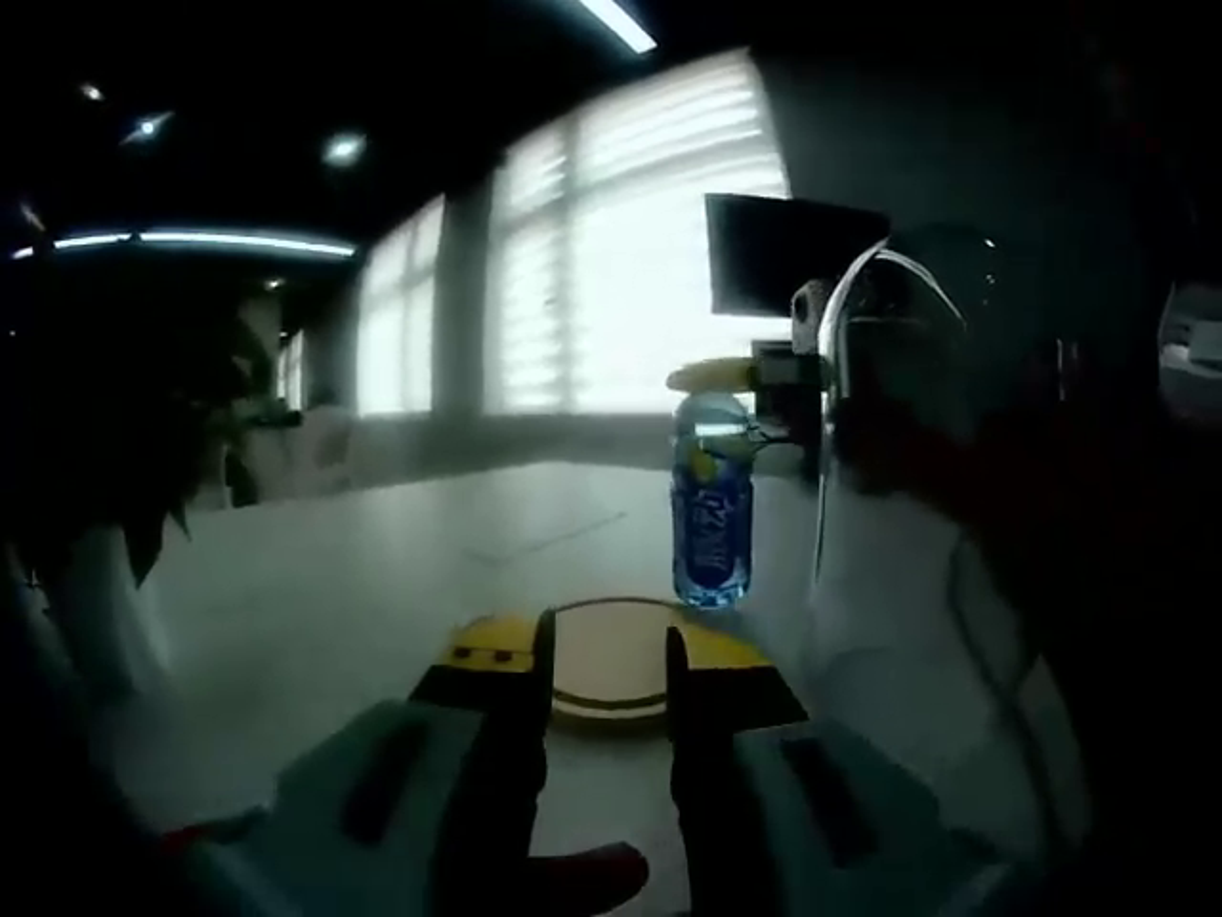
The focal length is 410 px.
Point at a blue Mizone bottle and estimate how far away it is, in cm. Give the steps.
Position in the image: (711, 469)
Endpoints: (673, 500), (751, 500)
Size in pixels = 751 − 673 = 78 px
Actual size ≈ 6.5 cm
Distance = focal length × actual size ÷ size in pixels = 410 × 6.5 ÷ 78 = 34.2 cm
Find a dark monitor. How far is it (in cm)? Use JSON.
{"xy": [770, 247], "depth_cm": 100.6}
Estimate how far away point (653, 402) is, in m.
1.69
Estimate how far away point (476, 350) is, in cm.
231.8
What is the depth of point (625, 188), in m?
1.72
